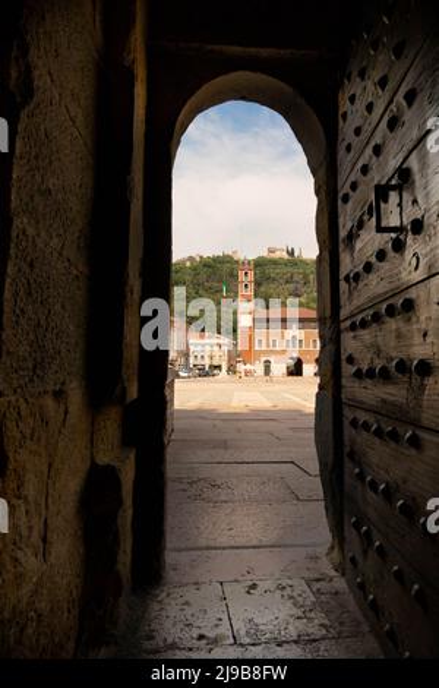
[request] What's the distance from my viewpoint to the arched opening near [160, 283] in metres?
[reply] 3.62 meters
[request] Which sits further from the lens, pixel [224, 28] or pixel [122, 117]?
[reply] Pixel [224, 28]
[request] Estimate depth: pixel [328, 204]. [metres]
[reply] 3.86 meters
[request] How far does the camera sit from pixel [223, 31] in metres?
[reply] 3.85 meters
